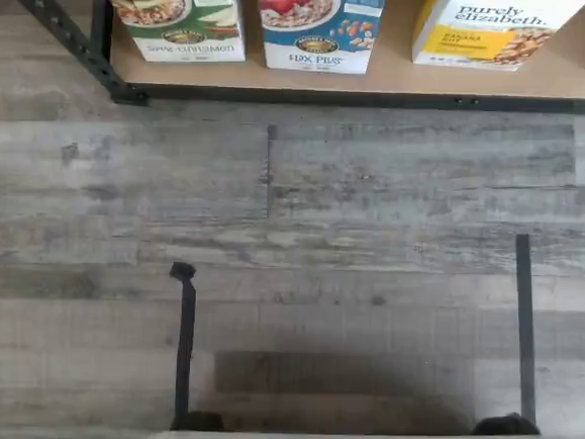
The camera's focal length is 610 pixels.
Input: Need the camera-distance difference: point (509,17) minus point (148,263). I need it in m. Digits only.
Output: -0.213
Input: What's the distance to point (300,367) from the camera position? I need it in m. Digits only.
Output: 0.824
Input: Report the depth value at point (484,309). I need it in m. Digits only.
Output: 0.826
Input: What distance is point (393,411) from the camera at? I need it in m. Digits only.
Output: 0.816
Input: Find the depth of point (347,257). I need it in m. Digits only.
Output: 0.835
